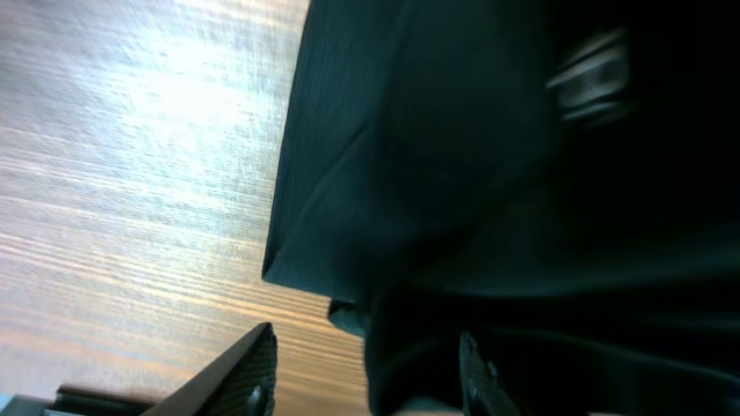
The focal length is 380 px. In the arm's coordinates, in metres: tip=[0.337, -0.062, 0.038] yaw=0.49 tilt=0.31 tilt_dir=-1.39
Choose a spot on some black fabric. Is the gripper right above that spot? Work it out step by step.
Black fabric: pixel (512, 223)
Going straight down, the gripper lands at: (380, 223)
Error right in the picture: about 0.041 m
Error up in the picture: about 0.005 m
Picture right, in the arm's axes = (cos(yaw), sin(yaw)) = (cos(0.49), sin(0.49)) = (0.882, 0.471)
Picture up, in the arm's axes = (-sin(yaw), cos(yaw)) = (-0.471, 0.882)
Move = error right * picture right + error up * picture up = 0.041 * (0.882, 0.471) + 0.005 * (-0.471, 0.882) = (0.034, 0.024) m
Target = tip + move = (0.337, -0.062) + (0.034, 0.024) = (0.371, -0.038) m
Distance to move = sqrt(0.034^2 + 0.024^2) = 0.042 m
Lined up (within 0.02 m)? 0.042 >= 0.02, so no
